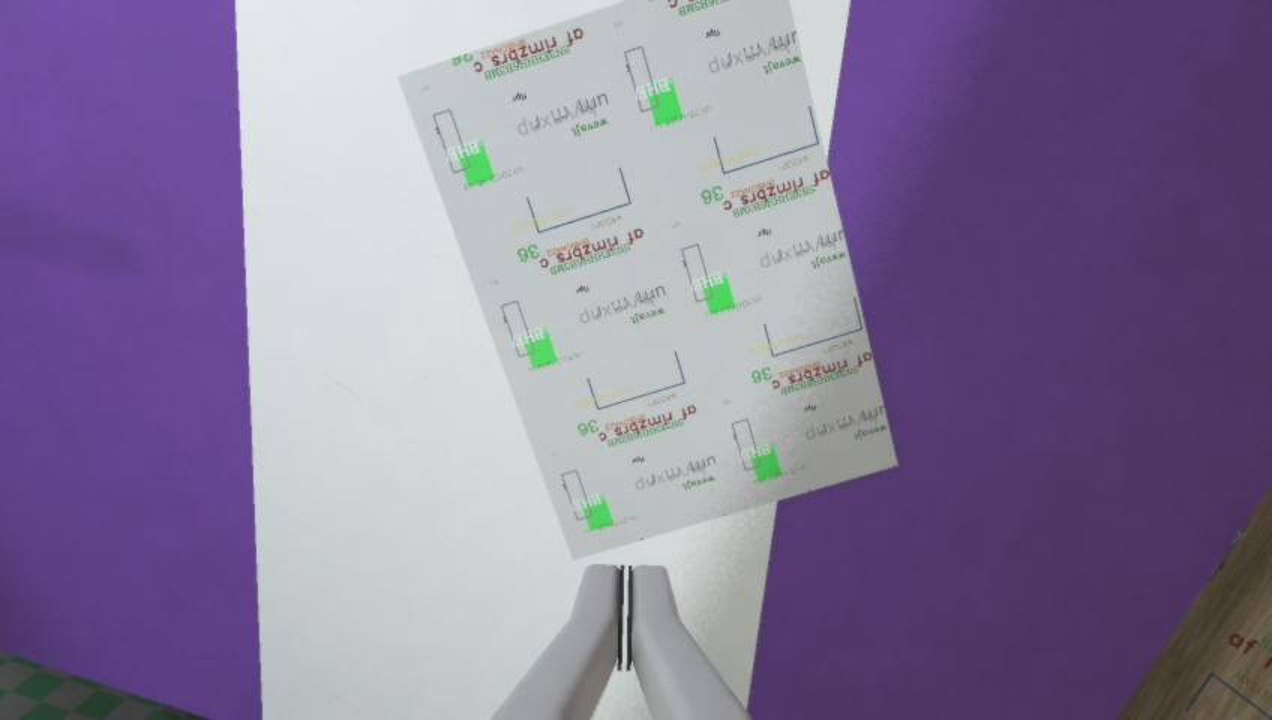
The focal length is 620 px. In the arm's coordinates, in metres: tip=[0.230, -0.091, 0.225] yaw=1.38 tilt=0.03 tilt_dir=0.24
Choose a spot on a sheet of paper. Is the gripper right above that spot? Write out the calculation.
Sheet of paper: pixel (659, 261)
Where the gripper would land: (625, 395)
Offset right in the image: about 0.018 m
Offset up in the image: about 0.079 m
Image right, in the arm's axes = (cos(yaw), sin(yaw)) = (cos(1.38), sin(1.38)) = (0.190, 0.982)
Image up, in the arm's axes = (-sin(yaw), cos(yaw)) = (-0.982, 0.190)
Move = offset right * image right + offset up * image up = 0.018 * (0.190, 0.982) + 0.079 * (-0.982, 0.190) = (-0.074, 0.033) m
Target = tip + move = (0.230, -0.091) + (-0.074, 0.033) = (0.156, -0.058) m
Distance to move = sqrt((-0.074)^2 + 0.033^2) = 0.081 m
Lined up (within 0.02 m)? 0.081 >= 0.02, so no
